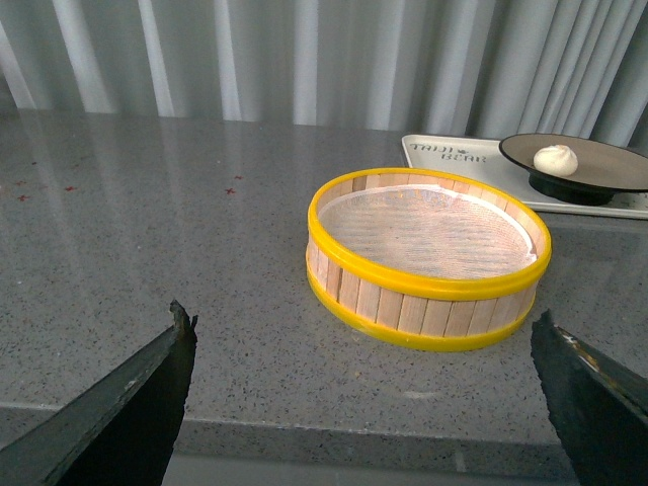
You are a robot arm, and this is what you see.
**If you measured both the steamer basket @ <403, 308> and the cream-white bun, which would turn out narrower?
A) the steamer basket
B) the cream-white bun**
B)

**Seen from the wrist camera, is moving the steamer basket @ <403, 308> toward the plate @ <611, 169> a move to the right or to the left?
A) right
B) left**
A)

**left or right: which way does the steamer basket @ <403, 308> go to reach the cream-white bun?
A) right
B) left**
A)

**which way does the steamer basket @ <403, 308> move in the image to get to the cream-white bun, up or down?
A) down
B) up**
B)

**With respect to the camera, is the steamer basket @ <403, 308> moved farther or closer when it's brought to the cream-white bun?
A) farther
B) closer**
A)

